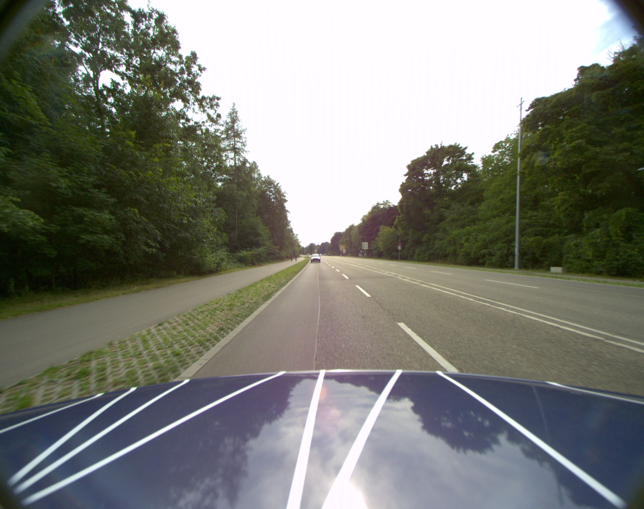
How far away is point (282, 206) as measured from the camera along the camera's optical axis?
53196mm

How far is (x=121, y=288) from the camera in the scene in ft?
34.3

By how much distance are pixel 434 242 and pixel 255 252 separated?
87.9 ft

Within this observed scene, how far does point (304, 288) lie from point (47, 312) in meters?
8.45

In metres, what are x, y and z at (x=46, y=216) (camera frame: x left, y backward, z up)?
(10.40, -8.50, 1.53)

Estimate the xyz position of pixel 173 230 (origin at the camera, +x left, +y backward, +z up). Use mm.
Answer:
(8865, -13383, 1586)

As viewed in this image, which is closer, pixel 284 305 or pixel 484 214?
pixel 284 305

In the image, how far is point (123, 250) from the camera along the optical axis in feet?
32.6

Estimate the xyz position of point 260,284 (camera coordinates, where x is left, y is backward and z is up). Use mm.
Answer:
(3481, -12609, -1525)

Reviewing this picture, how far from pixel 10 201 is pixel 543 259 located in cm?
2803

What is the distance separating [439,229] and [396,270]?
2119cm

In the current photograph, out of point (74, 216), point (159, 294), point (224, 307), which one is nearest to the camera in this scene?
point (224, 307)

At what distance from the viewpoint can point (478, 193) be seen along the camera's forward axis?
1298 inches

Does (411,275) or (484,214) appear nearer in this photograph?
(411,275)

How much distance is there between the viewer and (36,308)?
6916 mm

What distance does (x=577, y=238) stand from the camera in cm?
1634

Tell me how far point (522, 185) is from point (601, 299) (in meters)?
21.1

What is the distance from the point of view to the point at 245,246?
1263 inches

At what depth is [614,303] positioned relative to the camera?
633 centimetres

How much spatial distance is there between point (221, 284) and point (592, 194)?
78.4 ft

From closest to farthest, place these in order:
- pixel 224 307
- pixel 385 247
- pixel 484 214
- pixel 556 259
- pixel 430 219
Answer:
pixel 224 307, pixel 556 259, pixel 484 214, pixel 430 219, pixel 385 247

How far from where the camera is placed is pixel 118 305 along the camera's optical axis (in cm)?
767

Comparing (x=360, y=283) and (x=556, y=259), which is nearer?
(x=360, y=283)
